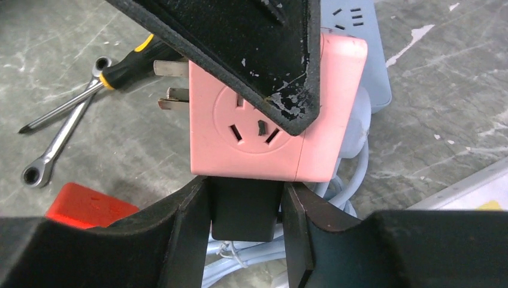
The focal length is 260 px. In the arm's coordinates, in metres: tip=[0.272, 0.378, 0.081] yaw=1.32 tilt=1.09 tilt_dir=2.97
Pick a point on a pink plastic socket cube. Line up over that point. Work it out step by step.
Pink plastic socket cube: at (242, 148)
Going straight down, the gripper lands at: (248, 175)
Gap right in the picture ≈ 0.006 m (measured in the arm's xy plane; from this camera angle, the point appears left of the landing spot)
Gap up in the picture ≈ 0.007 m
Picture right, in the arm's axes = (cos(yaw), sin(yaw)) = (cos(1.32), sin(1.32)) = (0.248, 0.969)
Picture up, in the arm's axes = (-sin(yaw), cos(yaw)) = (-0.969, 0.248)
Move = gap right × picture right + gap up × picture up = 0.006 × (0.248, 0.969) + 0.007 × (-0.969, 0.248) = (-0.005, 0.008) m
New position = tip + move = (0.272, 0.378) + (-0.005, 0.008) = (0.267, 0.386) m
Length of the move = √((-0.005)² + 0.008²) = 0.009 m
Lined up already (within 0.02 m)? 0.009 < 0.02, so yes
